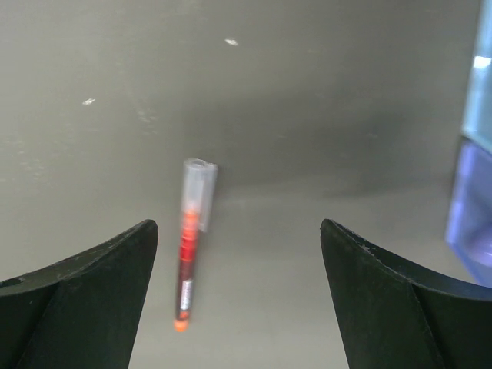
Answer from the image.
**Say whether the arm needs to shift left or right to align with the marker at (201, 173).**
Left.

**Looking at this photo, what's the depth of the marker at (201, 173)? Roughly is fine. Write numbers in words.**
Fifteen centimetres.

